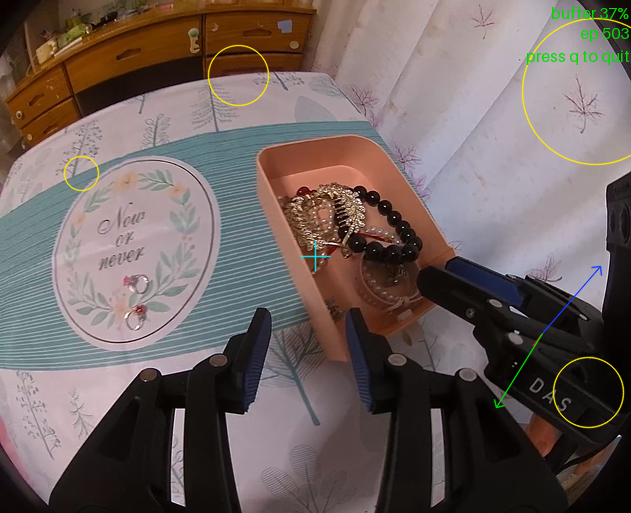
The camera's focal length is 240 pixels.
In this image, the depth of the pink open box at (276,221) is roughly 18.8 centimeters.
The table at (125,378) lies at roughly 13.3 centimeters from the camera.
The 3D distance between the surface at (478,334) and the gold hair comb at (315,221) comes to 15.4 centimeters.
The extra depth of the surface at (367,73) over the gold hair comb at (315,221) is 26.7 centimeters.
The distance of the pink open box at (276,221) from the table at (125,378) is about 18.7 centimeters.
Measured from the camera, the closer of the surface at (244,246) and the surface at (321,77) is the surface at (244,246).
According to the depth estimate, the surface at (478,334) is 8.9 centimeters from the camera.
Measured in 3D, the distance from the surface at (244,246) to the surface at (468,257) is 37.7 centimeters.
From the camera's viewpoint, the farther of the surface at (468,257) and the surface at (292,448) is the surface at (468,257).
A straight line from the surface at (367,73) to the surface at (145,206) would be 56.9 centimeters long.
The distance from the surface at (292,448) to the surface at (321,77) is 52.0 centimeters.
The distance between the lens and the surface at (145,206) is 19.7 centimeters.
